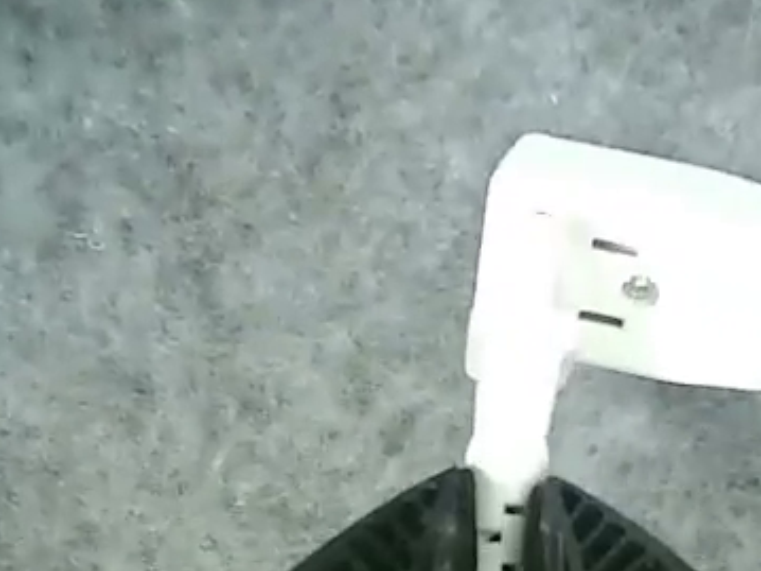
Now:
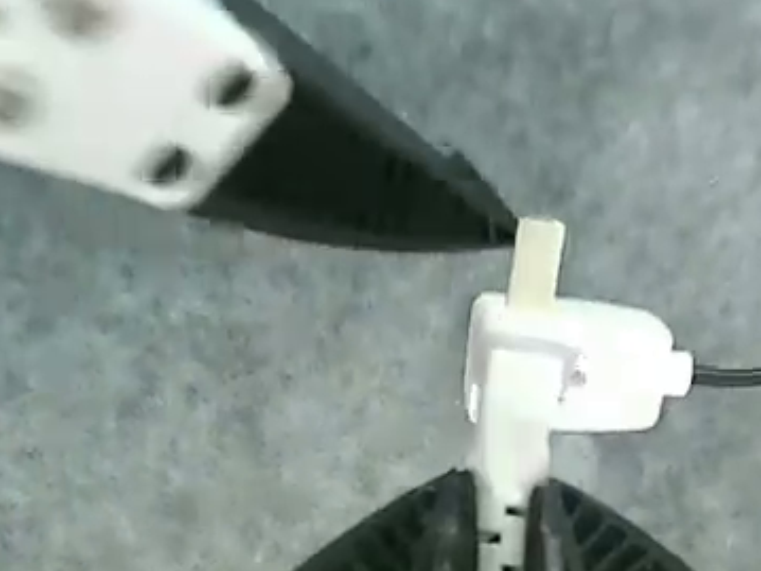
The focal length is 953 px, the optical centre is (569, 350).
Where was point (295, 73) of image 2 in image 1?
moved
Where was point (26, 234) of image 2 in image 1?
out of view
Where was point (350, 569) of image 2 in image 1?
on the gripper
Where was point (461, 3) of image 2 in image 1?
out of view
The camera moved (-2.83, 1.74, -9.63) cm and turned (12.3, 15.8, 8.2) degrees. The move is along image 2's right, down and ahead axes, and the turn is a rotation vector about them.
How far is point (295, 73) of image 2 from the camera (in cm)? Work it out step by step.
In image 1: it moved, so can't triangulate
Depth by eye ≈ 10.7 cm
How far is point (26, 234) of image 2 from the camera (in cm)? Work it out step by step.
In image 1: out of view, so can't triangulate
Depth by eye ≈ 22.0 cm
